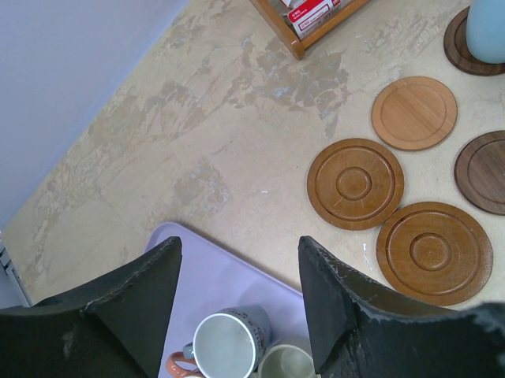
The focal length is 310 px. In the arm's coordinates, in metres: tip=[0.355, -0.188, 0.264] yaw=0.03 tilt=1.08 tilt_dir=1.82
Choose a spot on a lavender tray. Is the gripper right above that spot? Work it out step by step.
Lavender tray: pixel (216, 281)
Spot straight below the gripper: (321, 250)
Gap right in the image ≈ -0.140 m
Gap up in the image ≈ -0.040 m
Image right, in the arm's axes = (cos(yaw), sin(yaw)) = (cos(0.03), sin(0.03)) = (1.000, 0.030)
Image up, in the arm's axes = (-sin(yaw), cos(yaw)) = (-0.030, 1.000)
Move = gap right × image right + gap up × image up = -0.140 × (1.000, 0.030) + (-0.040) × (-0.030, 1.000) = (-0.139, -0.044) m
New position = tip + move = (0.355, -0.188) + (-0.139, -0.044) = (0.216, -0.232) m
Length of the move = √((-0.139)² + (-0.044)²) = 0.146 m
Lined up (within 0.02 m)? 0.146 ≥ 0.02, so no
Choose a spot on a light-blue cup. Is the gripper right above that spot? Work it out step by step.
Light-blue cup: pixel (486, 15)
Spot straight below the gripper: (321, 250)
Gap right in the image ≈ 0.171 m
Gap up in the image ≈ 0.208 m
Image right, in the arm's axes = (cos(yaw), sin(yaw)) = (cos(0.03), sin(0.03)) = (1.000, 0.030)
Image up, in the arm's axes = (-sin(yaw), cos(yaw)) = (-0.030, 1.000)
Move = gap right × image right + gap up × image up = 0.171 × (1.000, 0.030) + 0.208 × (-0.030, 1.000) = (0.165, 0.213) m
New position = tip + move = (0.355, -0.188) + (0.165, 0.213) = (0.520, 0.025) m
Length of the move = √(0.165² + 0.213²) = 0.269 m
Lined up (within 0.02 m)? 0.269 ≥ 0.02, so no
